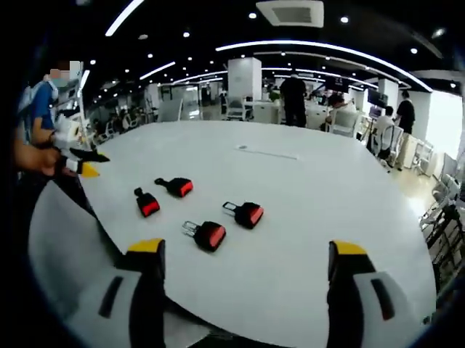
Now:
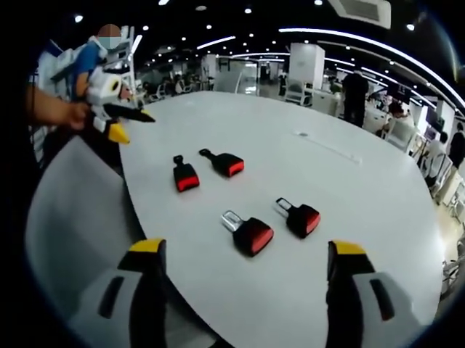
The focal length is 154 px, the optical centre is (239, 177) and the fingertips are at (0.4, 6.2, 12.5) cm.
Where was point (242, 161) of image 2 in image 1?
[190, 181]
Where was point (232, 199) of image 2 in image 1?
[188, 213]
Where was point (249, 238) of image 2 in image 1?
[207, 237]
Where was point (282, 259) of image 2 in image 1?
[238, 249]
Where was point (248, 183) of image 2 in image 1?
[199, 198]
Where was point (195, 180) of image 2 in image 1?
[155, 204]
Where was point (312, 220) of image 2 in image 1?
[254, 212]
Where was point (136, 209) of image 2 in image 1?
[112, 240]
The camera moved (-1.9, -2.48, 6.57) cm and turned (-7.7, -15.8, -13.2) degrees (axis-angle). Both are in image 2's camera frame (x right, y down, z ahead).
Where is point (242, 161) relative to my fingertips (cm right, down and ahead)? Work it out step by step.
Same point in image 1: (190, 181)
Lens distortion: small
Without the rotation = (190, 181) rotated by (7.7, 15.8, 13.2) degrees = (236, 154)
Disparity in y = 154 - 161 = -7 px, too small to triangulate
Estimated depth ≈ 35.6 cm
Right of the camera = (x - centre x) * depth / focal length = (242 - 239) * 35.6 / 154 = 0.7 cm
Down from the camera = (y - centre y) * depth / focal length = (161 - 177) * 35.6 / 154 = -3.7 cm
Offset = (right, down, depth) - fingertips = (0.7, -3.7, 35.6) - (0.4, 6.2, 12.5) = (0.3, -9.9, 23.1) cm
Between the fingers? no
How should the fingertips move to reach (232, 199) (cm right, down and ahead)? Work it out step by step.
Same point in image 1: (188, 213)
Lens distortion: too large to triangulate
Estimated depth ≈ 30.2 cm
Right of the camera = (x - centre x) * depth / focal length = (232 - 239) * 30.2 / 154 = -1.4 cm
Down from the camera = (y - centre y) * depth / focal length = (199 - 177) * 30.2 / 154 = 4.3 cm
Offset = (right, down, depth) - fingertips = (-1.4, 4.3, 30.2) - (0.4, 6.2, 12.5) = (-1.8, -1.9, 17.7) cm
Between the fingers? no
